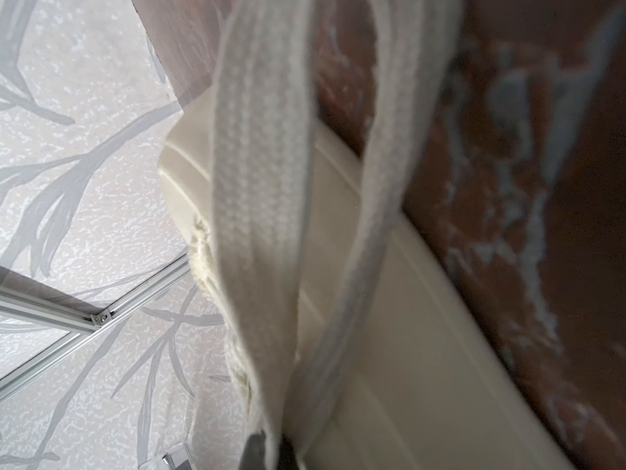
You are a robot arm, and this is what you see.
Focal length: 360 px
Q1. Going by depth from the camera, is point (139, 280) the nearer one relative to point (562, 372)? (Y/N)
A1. N

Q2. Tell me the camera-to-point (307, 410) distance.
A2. I'd say 3.2 in.

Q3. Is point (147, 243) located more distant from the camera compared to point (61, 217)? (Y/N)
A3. Y

